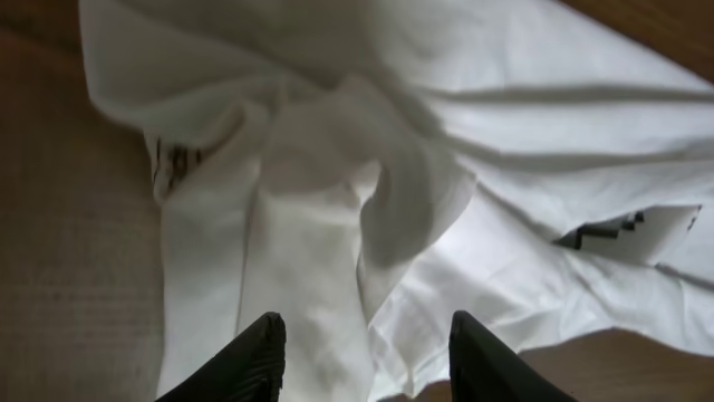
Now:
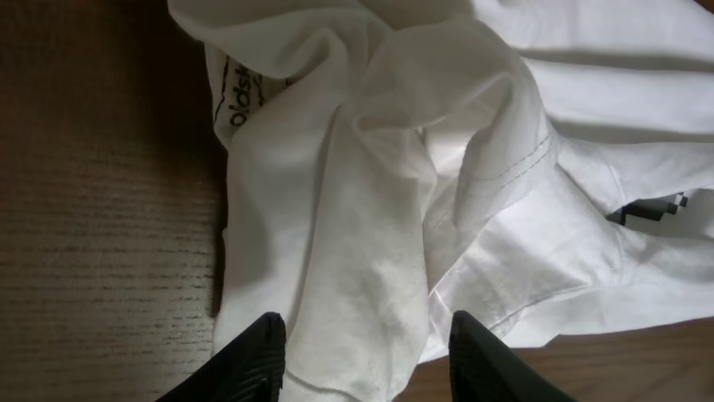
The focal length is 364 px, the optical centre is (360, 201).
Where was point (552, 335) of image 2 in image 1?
hidden
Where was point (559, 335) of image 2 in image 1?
hidden
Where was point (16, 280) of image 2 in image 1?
out of view
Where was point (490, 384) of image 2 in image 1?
on the gripper
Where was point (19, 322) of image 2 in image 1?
out of view
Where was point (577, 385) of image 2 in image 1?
out of view
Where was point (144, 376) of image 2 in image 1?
out of view
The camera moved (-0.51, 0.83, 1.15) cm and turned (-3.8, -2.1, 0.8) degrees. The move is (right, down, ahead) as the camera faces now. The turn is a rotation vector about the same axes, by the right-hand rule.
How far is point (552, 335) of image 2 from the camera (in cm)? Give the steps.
In image 1: hidden, so can't triangulate
Estimated depth ≈ 21.4 cm
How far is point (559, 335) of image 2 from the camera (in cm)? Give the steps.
In image 1: hidden, so can't triangulate
Estimated depth ≈ 21.9 cm
